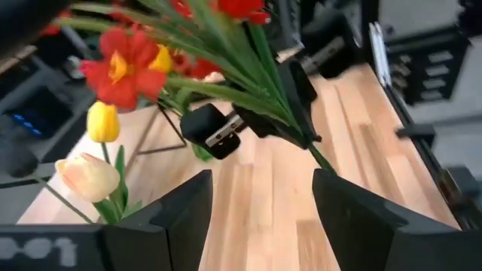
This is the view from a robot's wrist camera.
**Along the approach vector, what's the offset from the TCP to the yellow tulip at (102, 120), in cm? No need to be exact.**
16 centimeters

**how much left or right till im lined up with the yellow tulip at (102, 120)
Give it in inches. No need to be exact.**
left by 6 inches

